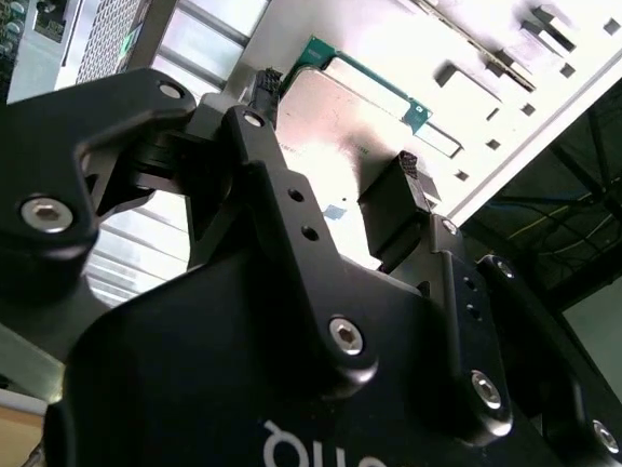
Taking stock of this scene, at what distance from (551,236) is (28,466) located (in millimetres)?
1645

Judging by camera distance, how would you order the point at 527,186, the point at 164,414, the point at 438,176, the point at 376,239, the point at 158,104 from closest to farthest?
the point at 164,414, the point at 158,104, the point at 376,239, the point at 438,176, the point at 527,186

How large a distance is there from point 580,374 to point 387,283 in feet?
0.172

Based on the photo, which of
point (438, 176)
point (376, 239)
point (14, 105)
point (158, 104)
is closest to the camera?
point (14, 105)

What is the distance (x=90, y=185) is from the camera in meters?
0.086

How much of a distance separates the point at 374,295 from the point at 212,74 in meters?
0.293

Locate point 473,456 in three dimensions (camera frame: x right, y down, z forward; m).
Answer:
(0.028, 0.039, 0.075)

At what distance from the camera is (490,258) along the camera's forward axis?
128mm

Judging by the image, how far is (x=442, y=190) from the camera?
0.427m

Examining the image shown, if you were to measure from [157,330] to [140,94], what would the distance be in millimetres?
61

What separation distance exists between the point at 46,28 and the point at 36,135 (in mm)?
118

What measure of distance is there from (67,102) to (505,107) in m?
0.367

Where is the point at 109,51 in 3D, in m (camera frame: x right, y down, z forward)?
(-0.116, -0.105, 0.239)

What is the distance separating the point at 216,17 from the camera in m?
0.305

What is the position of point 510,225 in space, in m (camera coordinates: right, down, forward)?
(0.705, -0.029, 1.532)

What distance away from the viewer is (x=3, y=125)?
7.0 centimetres

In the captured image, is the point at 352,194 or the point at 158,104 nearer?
the point at 158,104

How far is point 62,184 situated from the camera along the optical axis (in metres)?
0.067

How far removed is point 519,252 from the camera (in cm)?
162.4

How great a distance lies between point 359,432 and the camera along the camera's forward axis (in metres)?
0.067

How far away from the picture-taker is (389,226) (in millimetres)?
149

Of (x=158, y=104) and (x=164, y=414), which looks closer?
(x=164, y=414)

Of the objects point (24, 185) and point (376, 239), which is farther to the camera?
point (376, 239)
